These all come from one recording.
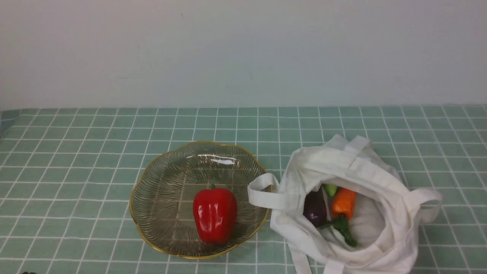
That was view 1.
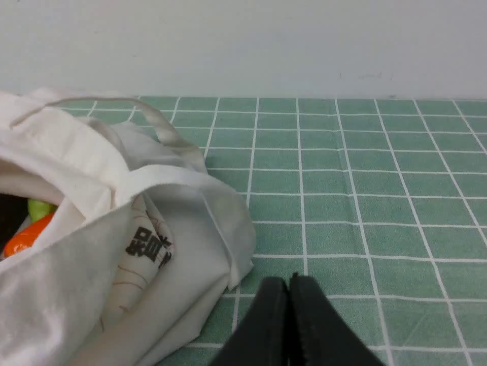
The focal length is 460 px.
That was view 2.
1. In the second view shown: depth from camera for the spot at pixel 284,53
Approximately 545 millimetres.
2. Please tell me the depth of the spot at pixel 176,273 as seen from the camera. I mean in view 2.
I'd say 285 millimetres.
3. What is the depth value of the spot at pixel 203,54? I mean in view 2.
Maybe 555 millimetres.
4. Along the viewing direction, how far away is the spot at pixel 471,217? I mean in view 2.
It's about 396 millimetres away.
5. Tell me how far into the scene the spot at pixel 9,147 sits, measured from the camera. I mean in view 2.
About 297 millimetres from the camera.
